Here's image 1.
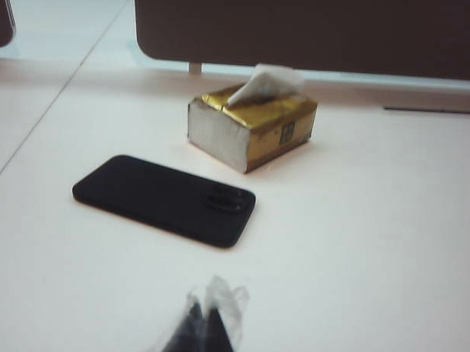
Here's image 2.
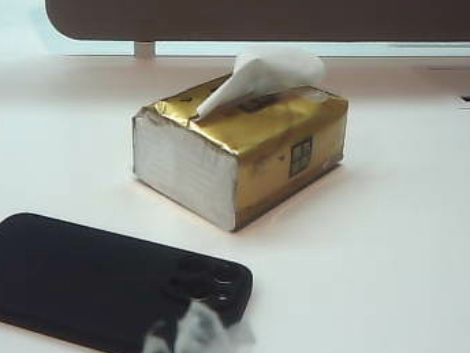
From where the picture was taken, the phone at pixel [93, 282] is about 34.7 cm away.
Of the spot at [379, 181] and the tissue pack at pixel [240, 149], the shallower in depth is the tissue pack at pixel [240, 149].
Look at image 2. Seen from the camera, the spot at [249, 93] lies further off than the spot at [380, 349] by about 10.7 cm.
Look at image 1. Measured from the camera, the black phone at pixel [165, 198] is 32.7 cm away.
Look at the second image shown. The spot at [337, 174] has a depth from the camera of 48.7 cm.
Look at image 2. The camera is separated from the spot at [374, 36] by 71.2 cm.
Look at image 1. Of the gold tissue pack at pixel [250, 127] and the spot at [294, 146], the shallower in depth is the gold tissue pack at pixel [250, 127].
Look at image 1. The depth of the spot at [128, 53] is 71.2 cm.
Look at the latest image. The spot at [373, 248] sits 40.7 cm from the camera.
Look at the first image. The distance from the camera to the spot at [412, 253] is 31.1 cm.
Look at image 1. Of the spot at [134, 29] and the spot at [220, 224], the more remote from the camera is the spot at [134, 29].
